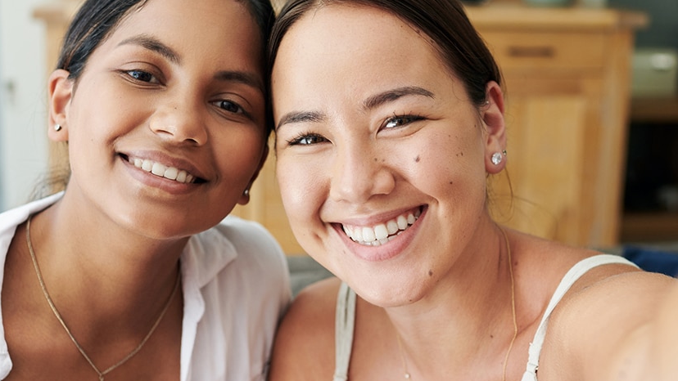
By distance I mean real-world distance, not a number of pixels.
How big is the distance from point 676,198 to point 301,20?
13.2ft

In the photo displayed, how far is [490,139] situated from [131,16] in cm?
56

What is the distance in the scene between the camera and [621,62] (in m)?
3.58

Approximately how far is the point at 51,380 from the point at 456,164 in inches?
27.6

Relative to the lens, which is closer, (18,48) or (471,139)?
(471,139)

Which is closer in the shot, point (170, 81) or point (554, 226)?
point (170, 81)

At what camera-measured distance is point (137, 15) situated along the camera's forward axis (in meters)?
1.30

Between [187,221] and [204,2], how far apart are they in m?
0.32

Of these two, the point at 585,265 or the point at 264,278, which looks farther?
the point at 264,278

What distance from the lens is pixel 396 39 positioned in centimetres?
120

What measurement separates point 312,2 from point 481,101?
0.29 m

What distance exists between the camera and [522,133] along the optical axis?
3636mm

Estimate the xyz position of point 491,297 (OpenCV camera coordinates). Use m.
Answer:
(0.23, 0.16, 1.34)

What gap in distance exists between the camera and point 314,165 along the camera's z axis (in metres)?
1.20

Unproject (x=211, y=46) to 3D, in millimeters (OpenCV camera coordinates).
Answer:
(-182, -207, 1261)

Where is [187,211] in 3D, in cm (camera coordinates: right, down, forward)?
(-22, 3, 125)

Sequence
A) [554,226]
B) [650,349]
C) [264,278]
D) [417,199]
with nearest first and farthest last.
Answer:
[650,349] < [417,199] < [264,278] < [554,226]

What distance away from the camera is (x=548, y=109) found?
11.8 ft

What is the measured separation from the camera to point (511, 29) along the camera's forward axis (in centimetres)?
346

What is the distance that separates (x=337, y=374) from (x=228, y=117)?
46 centimetres

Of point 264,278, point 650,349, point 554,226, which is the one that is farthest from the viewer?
point 554,226

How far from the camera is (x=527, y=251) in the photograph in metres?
1.39

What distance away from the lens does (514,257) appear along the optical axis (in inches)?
54.7
